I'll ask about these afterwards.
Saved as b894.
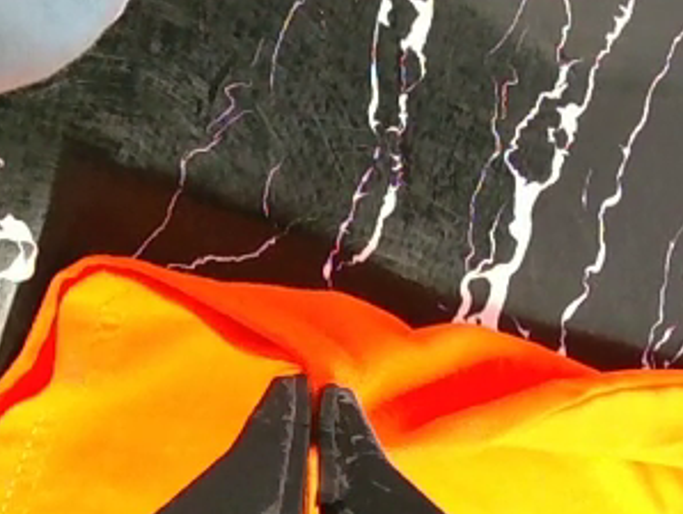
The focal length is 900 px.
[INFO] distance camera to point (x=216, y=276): 255 mm
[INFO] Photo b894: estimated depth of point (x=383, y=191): 273 mm
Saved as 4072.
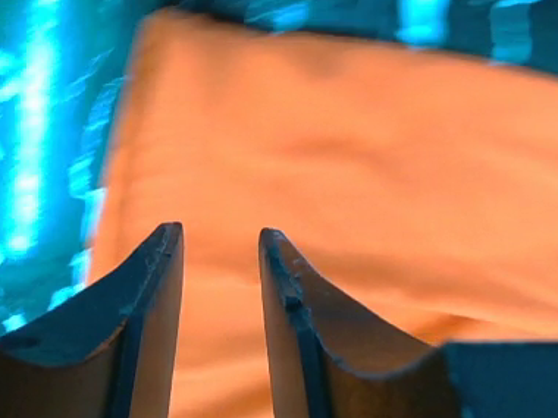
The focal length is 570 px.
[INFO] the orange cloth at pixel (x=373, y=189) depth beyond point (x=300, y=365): 173 mm
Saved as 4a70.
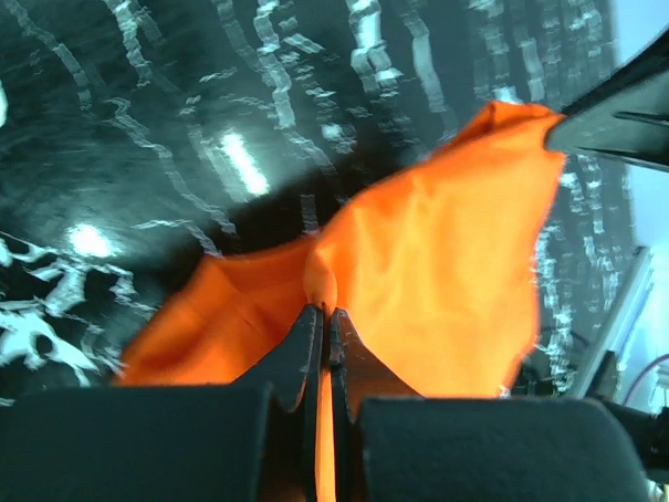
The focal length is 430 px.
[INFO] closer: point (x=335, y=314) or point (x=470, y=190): point (x=335, y=314)
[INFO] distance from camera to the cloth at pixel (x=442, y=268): 204 mm
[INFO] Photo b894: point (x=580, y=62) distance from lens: 294 mm
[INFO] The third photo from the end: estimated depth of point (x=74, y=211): 233 mm
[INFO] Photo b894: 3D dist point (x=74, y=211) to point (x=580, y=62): 168 mm
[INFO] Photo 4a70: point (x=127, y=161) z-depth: 167 mm
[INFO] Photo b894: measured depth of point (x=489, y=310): 302 mm
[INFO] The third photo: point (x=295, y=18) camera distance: 212 mm
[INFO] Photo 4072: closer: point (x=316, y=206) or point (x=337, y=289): point (x=337, y=289)
